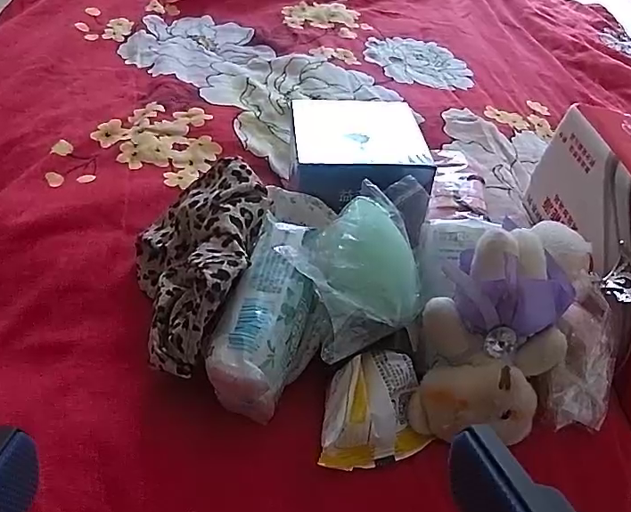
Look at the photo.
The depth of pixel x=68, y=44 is 44.4 centimetres.
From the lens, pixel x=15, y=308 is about 25.2 centimetres away.
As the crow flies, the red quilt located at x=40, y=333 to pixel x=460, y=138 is 32.4 centimetres.
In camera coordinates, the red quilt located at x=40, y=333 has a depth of 24.7 centimetres.
